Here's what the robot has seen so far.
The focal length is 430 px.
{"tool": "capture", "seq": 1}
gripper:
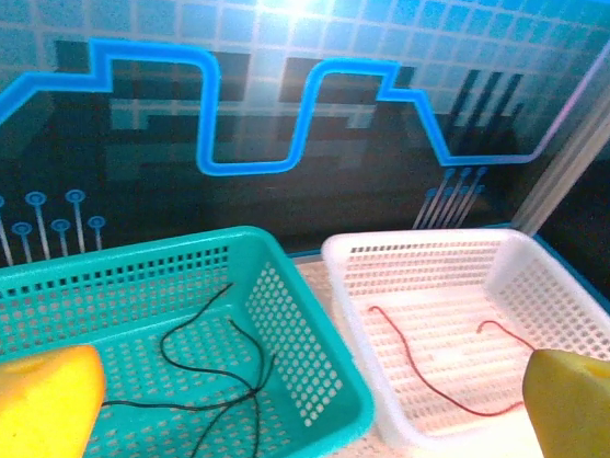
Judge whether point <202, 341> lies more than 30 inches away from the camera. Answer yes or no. no
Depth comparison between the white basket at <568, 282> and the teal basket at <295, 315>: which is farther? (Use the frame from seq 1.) the white basket
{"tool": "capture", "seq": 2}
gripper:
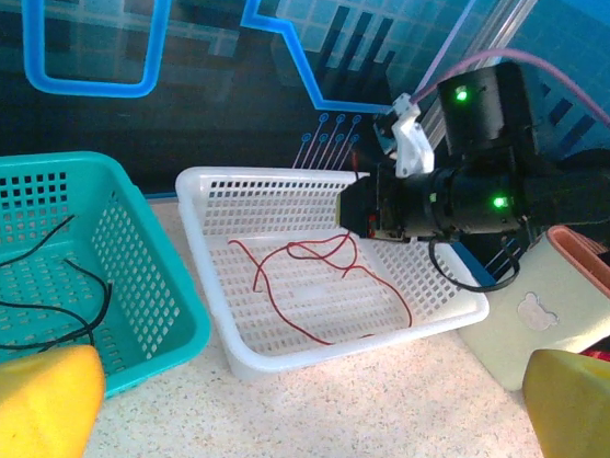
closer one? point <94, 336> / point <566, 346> point <94, 336>
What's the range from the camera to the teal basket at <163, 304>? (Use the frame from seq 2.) 15.7 inches
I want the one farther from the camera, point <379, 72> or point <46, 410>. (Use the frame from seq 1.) point <379, 72>
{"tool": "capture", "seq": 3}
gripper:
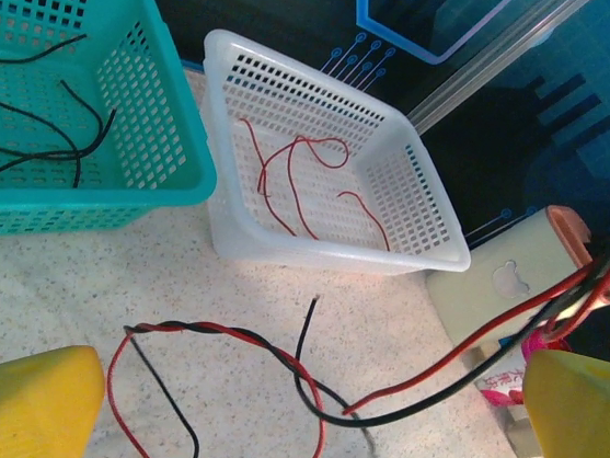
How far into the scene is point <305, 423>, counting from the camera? 15.8 inches
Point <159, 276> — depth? 15.1 inches
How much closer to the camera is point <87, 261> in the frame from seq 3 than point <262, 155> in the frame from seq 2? 12.7 inches
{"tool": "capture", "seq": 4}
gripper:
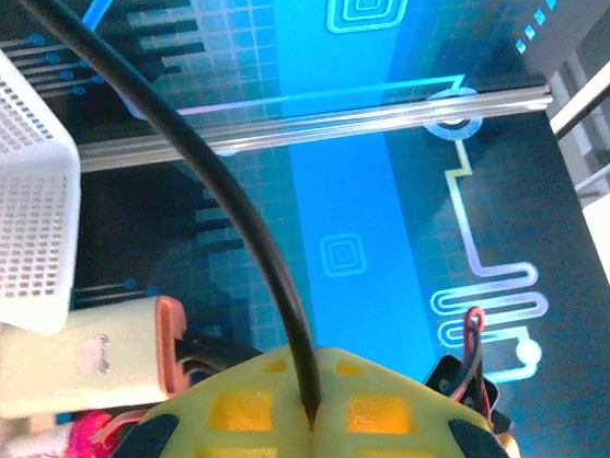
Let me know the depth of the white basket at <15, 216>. 20.8 inches
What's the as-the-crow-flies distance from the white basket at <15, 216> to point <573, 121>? 107.0 inches
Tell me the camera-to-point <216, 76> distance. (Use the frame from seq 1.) 16.8 inches
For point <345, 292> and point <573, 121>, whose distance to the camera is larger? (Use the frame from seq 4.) point <573, 121>
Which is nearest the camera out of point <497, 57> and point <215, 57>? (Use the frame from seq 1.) point <215, 57>
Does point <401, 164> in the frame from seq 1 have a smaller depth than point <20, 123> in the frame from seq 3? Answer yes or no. no
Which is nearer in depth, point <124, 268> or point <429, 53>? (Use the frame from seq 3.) point <124, 268>
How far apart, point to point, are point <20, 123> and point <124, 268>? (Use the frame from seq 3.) 6.2 inches
